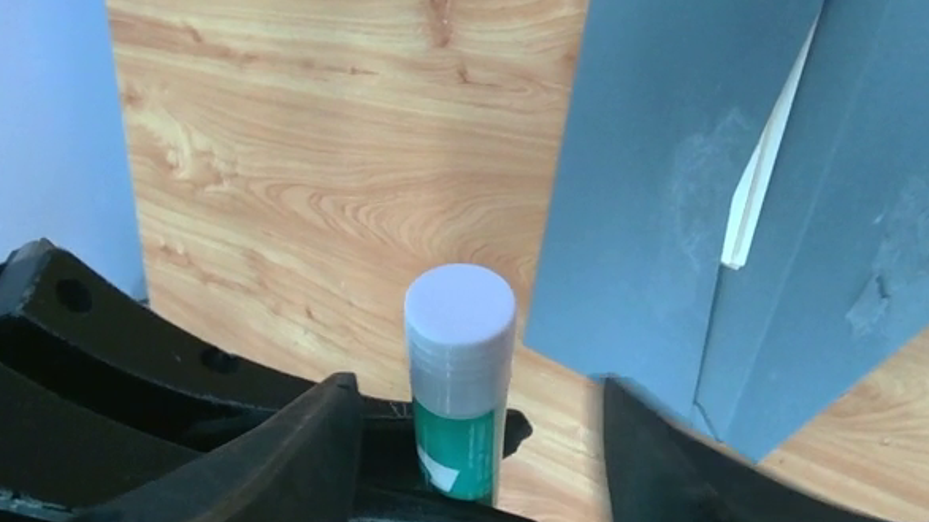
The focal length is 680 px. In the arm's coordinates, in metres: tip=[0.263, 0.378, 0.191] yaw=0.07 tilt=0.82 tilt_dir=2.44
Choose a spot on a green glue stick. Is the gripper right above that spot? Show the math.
Green glue stick: at (458, 297)
Where the gripper would land: (726, 239)
Gap right in the image ≈ 0.012 m (as if seen from straight overhead; perspective puts the point's pixel left of the landing spot)
Gap up in the image ≈ 0.027 m (as if seen from straight overhead; perspective puts the point's pixel below the landing spot)
Image right, in the arm's axes = (cos(yaw), sin(yaw)) = (cos(0.07), sin(0.07)) = (0.998, 0.070)
Image up, in the arm's axes = (-sin(yaw), cos(yaw)) = (-0.070, 0.998)
Move = gap right · image right + gap up · image up = 0.012 · (0.998, 0.070) + 0.027 · (-0.070, 0.998) = (0.010, 0.028) m
New position = tip + move = (0.263, 0.378) + (0.010, 0.028) = (0.273, 0.406) m
Distance to move = √(0.010² + 0.028²) = 0.030 m
Lined up (within 0.02 m)? 0.030 ≥ 0.02, so no
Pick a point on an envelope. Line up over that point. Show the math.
Envelope: at (720, 8)
Where the gripper would land: (726, 239)
Gap right in the image ≈ -0.011 m
Gap up in the image ≈ 0.087 m
Image right, in the arm's axes = (cos(yaw), sin(yaw)) = (cos(0.07), sin(0.07)) = (0.998, 0.070)
Image up, in the arm's axes = (-sin(yaw), cos(yaw)) = (-0.070, 0.998)
Move = gap right · image right + gap up · image up = -0.011 · (0.998, 0.070) + 0.087 · (-0.070, 0.998) = (-0.017, 0.086) m
New position = tip + move = (0.263, 0.378) + (-0.017, 0.086) = (0.246, 0.464) m
Distance to move = √((-0.017)² + 0.086²) = 0.088 m
Lined up before moving (within 0.02 m)? 0.088 ≥ 0.02, so no
